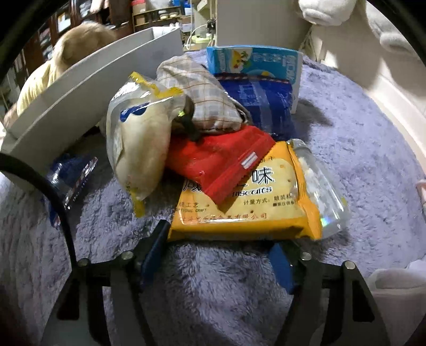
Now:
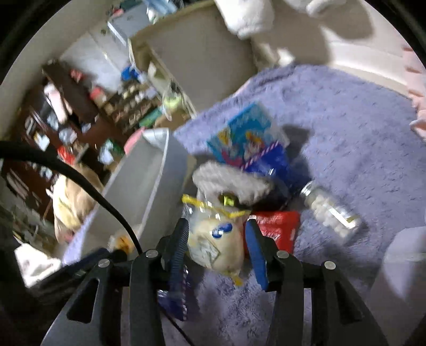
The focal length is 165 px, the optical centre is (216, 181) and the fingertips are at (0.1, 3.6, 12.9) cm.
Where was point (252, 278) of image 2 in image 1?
[160, 218]
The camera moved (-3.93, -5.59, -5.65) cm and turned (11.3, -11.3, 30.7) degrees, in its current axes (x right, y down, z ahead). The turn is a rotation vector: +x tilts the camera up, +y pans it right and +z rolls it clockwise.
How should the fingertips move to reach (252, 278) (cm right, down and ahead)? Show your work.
Match in image 1: (160, 218)
Lens distortion: too large to triangulate
Depth by eye ≈ 17.0 cm
Right of the camera ≈ 4.3 cm
Down from the camera ≈ 11.7 cm
Offset = (right, down, depth) - fingertips = (4.3, 11.7, 17.0) - (0.1, 3.6, 12.9) = (4.2, 8.1, 4.1) cm
Between the fingers? no
